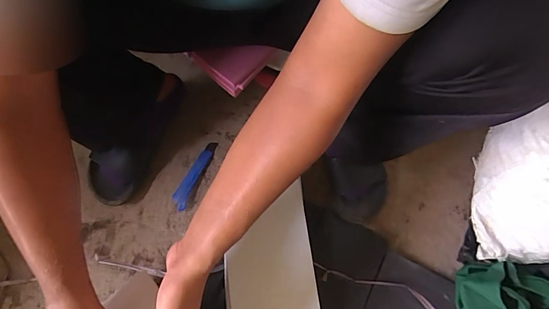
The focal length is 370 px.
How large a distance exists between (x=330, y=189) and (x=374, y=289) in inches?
7.84

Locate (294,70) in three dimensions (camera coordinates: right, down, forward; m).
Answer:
(0.021, -0.089, 0.384)

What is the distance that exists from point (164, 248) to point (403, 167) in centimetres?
50.5

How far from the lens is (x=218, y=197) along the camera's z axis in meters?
0.430

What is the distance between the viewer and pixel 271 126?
15.78 inches

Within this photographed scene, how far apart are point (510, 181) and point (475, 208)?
0.081 metres

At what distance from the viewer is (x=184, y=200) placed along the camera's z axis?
73.4 cm

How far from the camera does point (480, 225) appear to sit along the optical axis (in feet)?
2.282

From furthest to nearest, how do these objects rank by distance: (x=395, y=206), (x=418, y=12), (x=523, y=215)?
(x=395, y=206) → (x=523, y=215) → (x=418, y=12)

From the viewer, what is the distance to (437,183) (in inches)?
30.03

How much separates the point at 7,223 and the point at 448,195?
740 millimetres

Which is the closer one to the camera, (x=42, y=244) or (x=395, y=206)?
(x=42, y=244)

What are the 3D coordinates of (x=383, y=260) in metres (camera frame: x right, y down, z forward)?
(0.207, 0.202, 0.721)

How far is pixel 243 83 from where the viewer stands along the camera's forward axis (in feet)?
2.320

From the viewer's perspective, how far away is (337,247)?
718 millimetres

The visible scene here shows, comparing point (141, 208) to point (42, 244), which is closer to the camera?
point (42, 244)

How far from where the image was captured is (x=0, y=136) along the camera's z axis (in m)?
0.349

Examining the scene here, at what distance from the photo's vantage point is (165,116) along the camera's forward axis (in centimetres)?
74.3

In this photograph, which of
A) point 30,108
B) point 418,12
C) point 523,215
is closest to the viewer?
point 418,12

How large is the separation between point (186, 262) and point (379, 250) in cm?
42.8

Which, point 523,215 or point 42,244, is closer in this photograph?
point 42,244

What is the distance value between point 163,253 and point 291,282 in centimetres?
25.5

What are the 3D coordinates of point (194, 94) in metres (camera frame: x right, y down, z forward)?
(-0.173, -0.130, 0.787)
